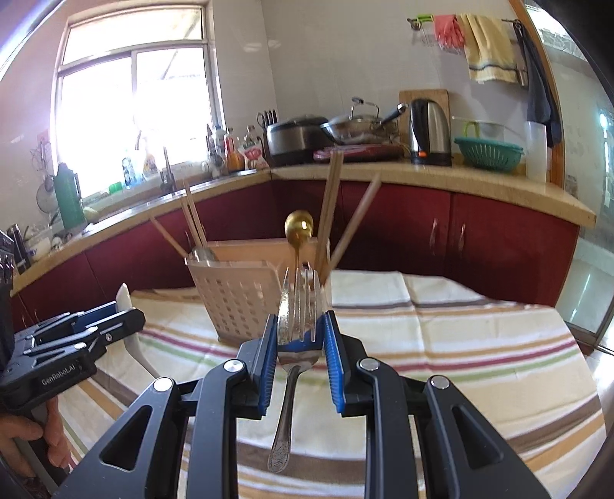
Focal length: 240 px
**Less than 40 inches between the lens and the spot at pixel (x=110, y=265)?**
Yep.

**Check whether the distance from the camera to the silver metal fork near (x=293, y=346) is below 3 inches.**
Nope.

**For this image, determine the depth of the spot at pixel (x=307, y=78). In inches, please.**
About 47.3 inches from the camera.

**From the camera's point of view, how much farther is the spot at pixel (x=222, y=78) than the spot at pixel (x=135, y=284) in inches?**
Looks like 19.1 inches.

